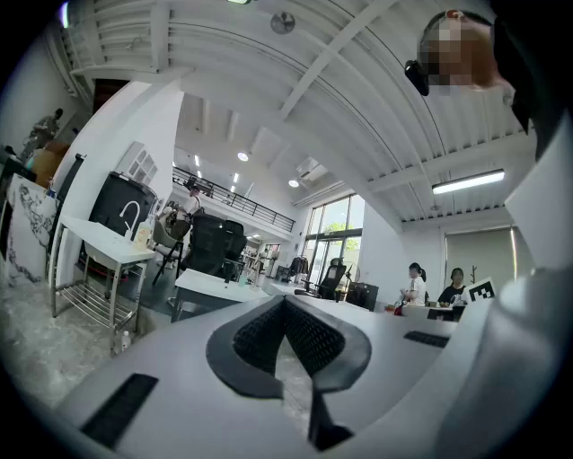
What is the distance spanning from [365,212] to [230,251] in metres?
4.35

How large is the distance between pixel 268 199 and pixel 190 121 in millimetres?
5645

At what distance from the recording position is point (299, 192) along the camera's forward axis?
783.1 cm

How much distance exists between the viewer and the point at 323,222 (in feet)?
21.07

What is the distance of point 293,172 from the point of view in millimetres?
6625

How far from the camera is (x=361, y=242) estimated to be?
401.7cm

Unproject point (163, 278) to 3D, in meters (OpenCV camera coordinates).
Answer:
(-1.820, 0.728, 1.531)

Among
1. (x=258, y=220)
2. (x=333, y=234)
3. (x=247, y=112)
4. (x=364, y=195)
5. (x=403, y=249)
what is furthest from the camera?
(x=258, y=220)

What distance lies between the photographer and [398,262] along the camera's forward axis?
2846 mm

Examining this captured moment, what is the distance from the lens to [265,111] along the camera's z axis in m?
1.33

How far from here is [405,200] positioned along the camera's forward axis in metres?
2.27

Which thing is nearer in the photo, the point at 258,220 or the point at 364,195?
the point at 364,195

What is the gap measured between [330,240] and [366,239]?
73.03 inches

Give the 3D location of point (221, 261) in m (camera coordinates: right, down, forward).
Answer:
(-0.571, 0.286, 1.106)

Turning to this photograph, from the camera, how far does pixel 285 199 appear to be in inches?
309.47

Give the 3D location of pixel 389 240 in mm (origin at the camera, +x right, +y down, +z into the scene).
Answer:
(2850, 299, 3257)

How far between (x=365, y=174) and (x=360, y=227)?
2850 mm

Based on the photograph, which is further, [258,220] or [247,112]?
[258,220]

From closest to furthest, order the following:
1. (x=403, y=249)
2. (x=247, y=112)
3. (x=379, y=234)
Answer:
1. (x=247, y=112)
2. (x=403, y=249)
3. (x=379, y=234)

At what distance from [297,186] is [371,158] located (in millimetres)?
5190

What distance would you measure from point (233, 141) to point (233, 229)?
6382mm

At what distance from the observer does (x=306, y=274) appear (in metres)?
5.98

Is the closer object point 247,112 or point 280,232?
point 247,112
